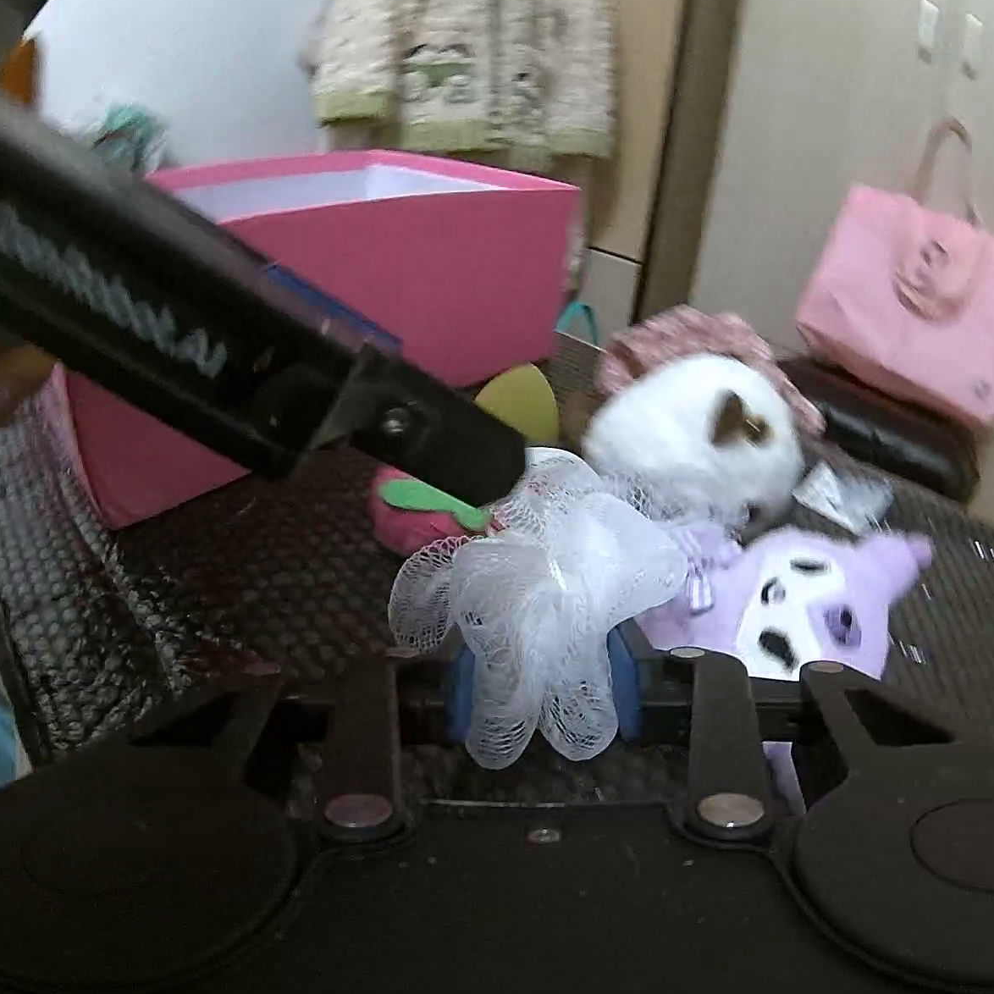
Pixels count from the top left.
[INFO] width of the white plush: 7.7 cm
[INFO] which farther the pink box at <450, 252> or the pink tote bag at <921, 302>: the pink tote bag
